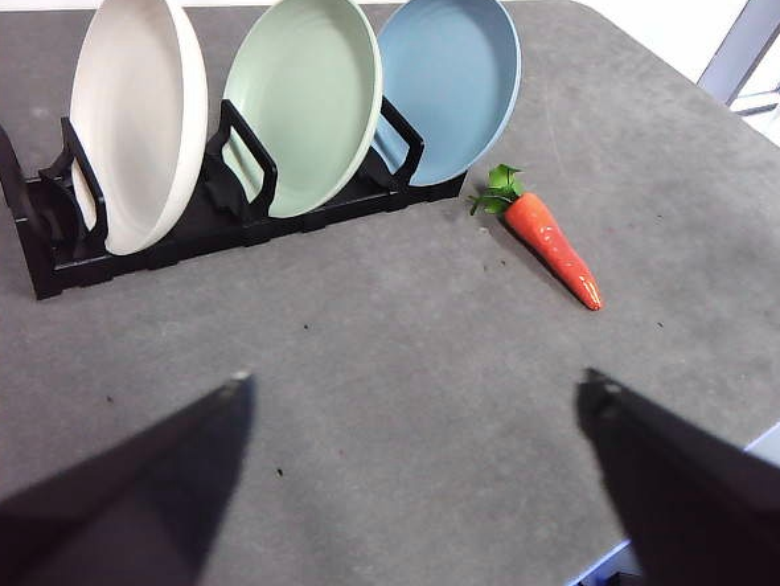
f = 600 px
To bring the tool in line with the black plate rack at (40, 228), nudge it left.
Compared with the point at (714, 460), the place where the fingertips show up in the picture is higher.
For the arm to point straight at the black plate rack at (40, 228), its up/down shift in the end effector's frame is 5cm down.
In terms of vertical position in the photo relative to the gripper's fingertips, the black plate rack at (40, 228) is further up.
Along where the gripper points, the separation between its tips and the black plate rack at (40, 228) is 29cm.
